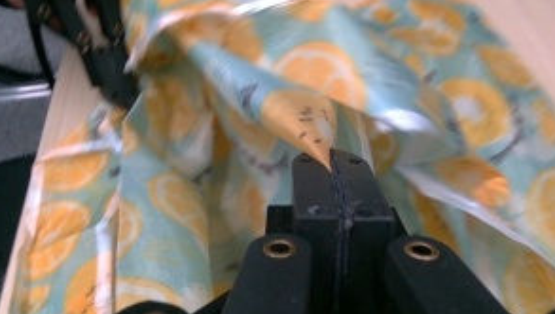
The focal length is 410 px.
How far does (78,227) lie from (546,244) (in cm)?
26.0

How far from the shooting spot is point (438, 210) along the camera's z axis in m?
0.21

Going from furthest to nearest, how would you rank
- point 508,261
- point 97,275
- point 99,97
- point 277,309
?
point 99,97, point 97,275, point 508,261, point 277,309

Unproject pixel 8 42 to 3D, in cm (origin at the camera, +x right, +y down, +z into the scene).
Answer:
(-90.5, -38.7, 139.0)

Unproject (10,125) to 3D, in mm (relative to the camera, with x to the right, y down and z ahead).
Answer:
(-768, -90, 1193)

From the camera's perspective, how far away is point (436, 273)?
6.4 centimetres

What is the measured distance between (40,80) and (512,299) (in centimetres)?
140.5

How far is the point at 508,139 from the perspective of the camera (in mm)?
246

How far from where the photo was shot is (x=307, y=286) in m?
0.06

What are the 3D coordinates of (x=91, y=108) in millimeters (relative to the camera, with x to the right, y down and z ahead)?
(-134, -35, 300)

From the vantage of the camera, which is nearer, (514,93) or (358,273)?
(358,273)

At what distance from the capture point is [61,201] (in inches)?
10.12

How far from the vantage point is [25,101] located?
4.071 feet

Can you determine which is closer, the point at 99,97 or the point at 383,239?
the point at 383,239

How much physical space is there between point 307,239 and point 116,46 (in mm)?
211

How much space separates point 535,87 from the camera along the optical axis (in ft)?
0.88

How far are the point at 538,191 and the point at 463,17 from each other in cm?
14.8

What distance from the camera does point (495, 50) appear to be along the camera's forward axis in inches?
11.25

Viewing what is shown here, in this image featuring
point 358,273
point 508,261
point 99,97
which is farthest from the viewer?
point 99,97

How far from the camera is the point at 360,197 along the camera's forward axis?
0.08 meters

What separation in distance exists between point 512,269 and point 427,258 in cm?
16.6

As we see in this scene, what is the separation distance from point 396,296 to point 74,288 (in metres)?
0.21

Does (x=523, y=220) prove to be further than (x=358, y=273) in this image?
Yes
